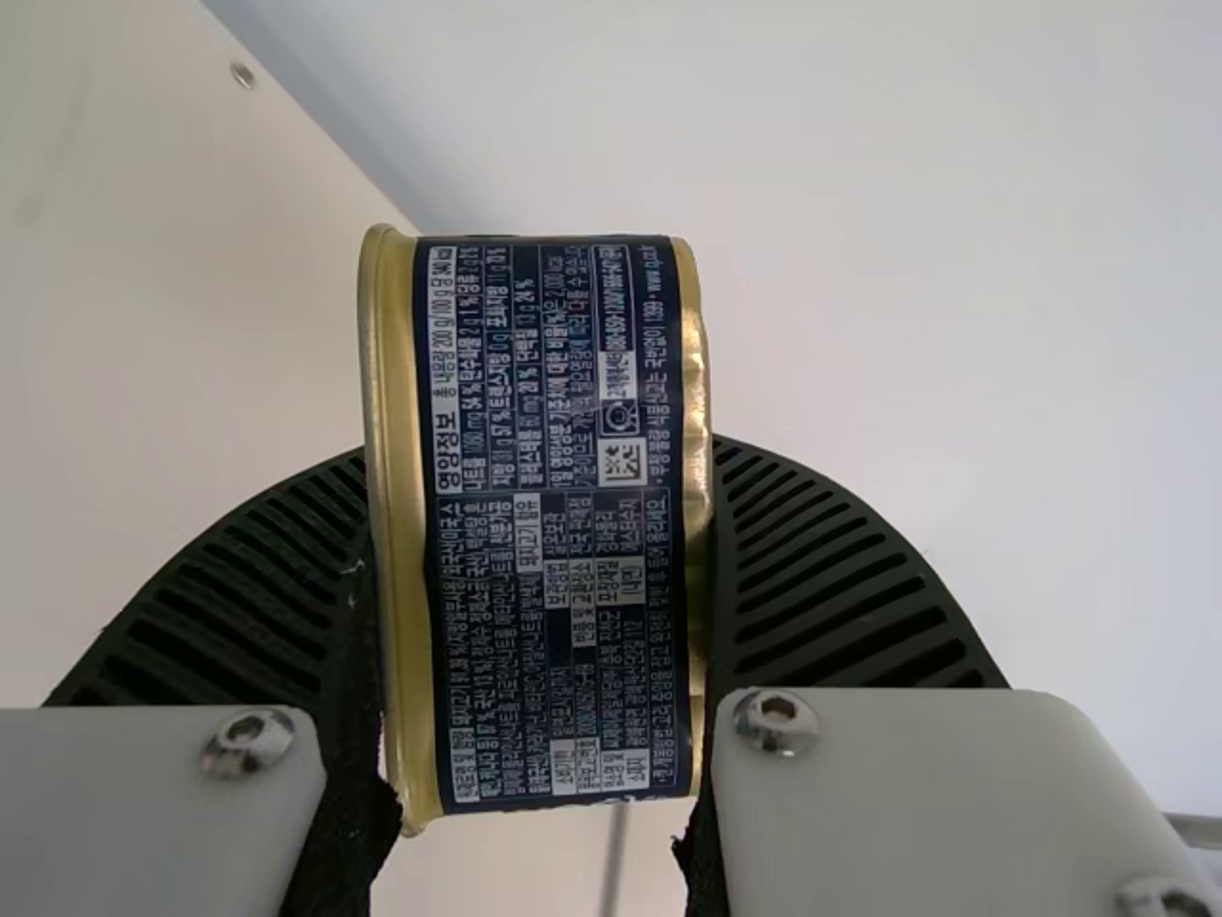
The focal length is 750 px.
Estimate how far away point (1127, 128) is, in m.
0.462
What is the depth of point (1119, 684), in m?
1.042
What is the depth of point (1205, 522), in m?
0.719
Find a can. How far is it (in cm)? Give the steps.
Pixel: (537, 367)
Edges: (527, 237), (559, 805)
Span in the image = √((559 - 527)² + (805 - 237)²) = 569 px
Actual span ≈ 8.2 cm
Distance from the camera = focal length · actual span / span in the image = 750 · 8.2 / 569 = 10.8 cm
